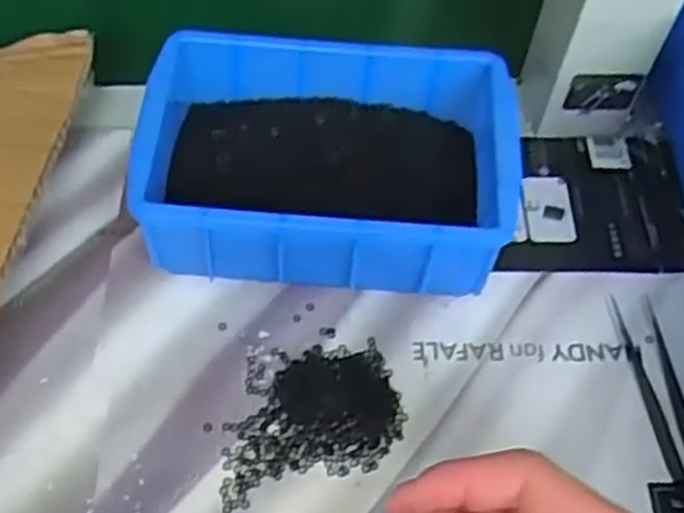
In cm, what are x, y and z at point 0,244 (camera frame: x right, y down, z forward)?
(-13.0, -0.5, 31.1)

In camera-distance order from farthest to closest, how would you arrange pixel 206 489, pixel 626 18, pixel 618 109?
pixel 618 109, pixel 626 18, pixel 206 489

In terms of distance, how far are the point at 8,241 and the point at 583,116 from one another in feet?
0.83

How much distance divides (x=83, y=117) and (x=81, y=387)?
0.13 m

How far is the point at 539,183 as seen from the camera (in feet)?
1.25

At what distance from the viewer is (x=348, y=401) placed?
0.32m

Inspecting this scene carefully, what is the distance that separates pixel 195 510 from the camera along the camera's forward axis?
29.5 cm

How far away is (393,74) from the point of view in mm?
356

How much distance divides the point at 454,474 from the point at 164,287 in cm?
15.6

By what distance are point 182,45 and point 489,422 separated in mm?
199

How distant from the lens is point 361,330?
1.103ft

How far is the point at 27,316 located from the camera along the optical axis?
1.089 feet

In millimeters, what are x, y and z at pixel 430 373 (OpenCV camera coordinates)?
(35, 46, 328)

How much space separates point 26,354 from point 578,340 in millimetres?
221

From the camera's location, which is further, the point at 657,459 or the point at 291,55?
the point at 291,55

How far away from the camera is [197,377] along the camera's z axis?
1.057 ft

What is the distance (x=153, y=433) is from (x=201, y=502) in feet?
0.11

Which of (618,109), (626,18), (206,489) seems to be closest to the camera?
(206,489)

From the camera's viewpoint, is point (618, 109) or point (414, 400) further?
point (618, 109)

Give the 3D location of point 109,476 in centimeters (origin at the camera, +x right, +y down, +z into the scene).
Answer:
(-8.5, 8.0, 29.9)

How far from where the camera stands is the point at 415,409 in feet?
1.05

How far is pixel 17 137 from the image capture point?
341 mm
